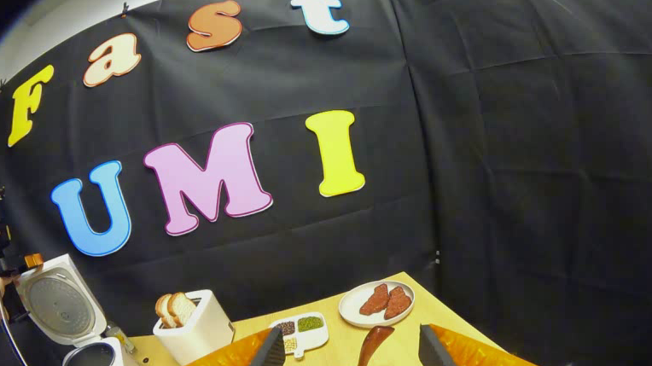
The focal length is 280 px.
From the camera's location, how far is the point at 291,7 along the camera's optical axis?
0.876 m

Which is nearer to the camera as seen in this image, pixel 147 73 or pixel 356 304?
pixel 356 304

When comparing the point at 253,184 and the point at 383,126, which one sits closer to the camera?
the point at 253,184

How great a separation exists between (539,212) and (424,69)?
2.275 feet

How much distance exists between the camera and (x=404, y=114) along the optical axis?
0.964 meters

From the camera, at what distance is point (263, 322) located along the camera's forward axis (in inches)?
26.17

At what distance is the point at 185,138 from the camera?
763 mm

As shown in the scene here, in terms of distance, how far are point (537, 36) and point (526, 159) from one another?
0.444 m

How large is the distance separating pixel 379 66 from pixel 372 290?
2.878 feet

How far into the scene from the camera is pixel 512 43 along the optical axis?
58.1cm

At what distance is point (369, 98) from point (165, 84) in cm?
70.6

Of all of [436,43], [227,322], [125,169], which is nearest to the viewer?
[227,322]

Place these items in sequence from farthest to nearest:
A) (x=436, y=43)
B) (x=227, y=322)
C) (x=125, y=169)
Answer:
(x=436, y=43) → (x=125, y=169) → (x=227, y=322)

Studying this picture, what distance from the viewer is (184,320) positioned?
0.488 metres

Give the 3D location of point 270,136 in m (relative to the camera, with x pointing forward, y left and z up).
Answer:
(0.833, 0.171, 0.167)

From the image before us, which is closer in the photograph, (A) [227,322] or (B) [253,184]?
(A) [227,322]

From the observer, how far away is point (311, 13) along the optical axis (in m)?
0.893

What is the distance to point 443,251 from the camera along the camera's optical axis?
96.5 cm

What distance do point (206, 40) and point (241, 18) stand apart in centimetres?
16.9

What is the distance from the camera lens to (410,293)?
0.600 m

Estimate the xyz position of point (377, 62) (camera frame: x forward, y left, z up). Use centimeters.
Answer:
(94.8, -18.6, 52.8)

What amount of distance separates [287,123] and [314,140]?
10.7 cm

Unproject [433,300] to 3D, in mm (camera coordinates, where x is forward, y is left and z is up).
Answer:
(571, -260, -320)
